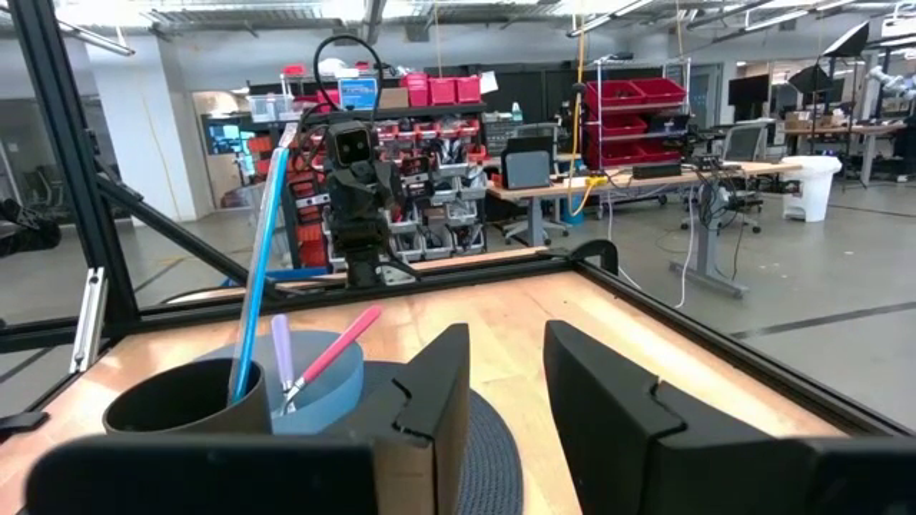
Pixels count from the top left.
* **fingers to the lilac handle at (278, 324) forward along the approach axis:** 32.2 centimetres
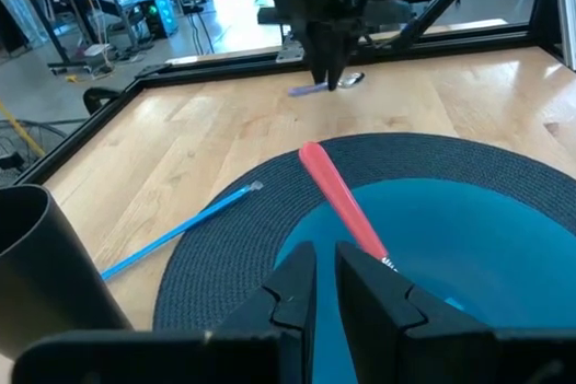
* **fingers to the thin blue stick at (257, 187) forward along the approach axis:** 26.3 centimetres
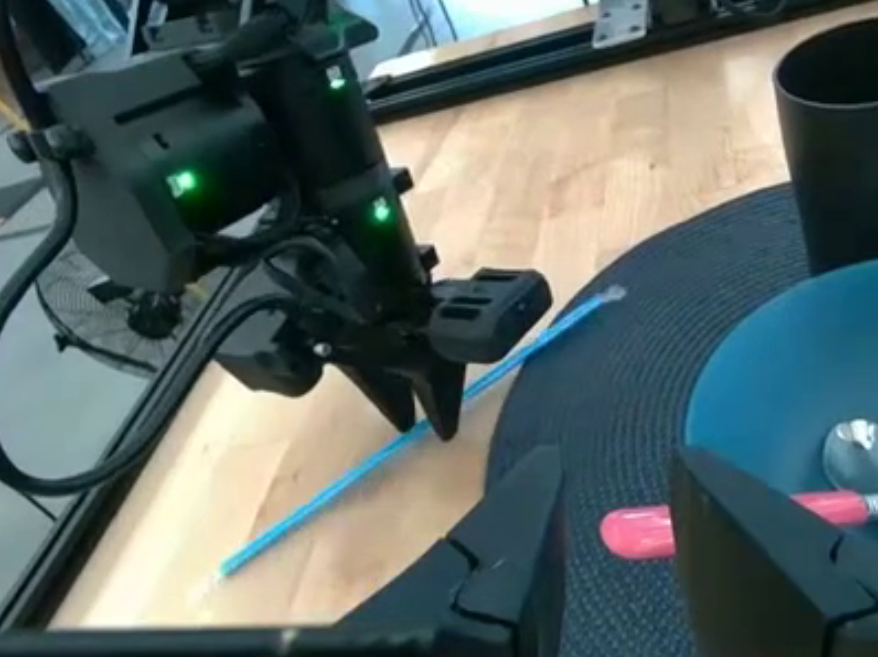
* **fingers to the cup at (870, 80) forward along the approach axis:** 24.5 centimetres
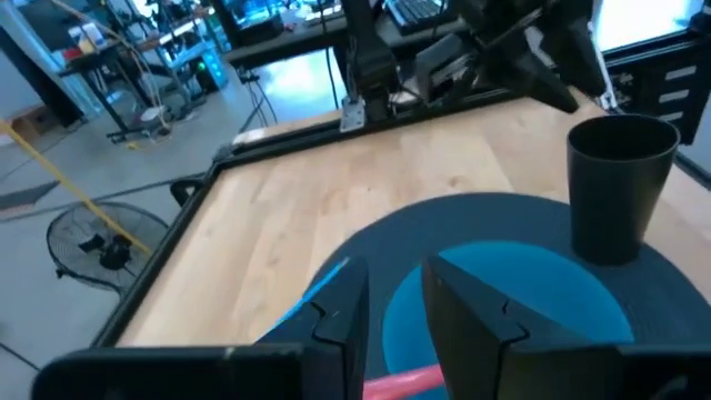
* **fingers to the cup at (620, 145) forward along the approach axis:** 22.2 centimetres
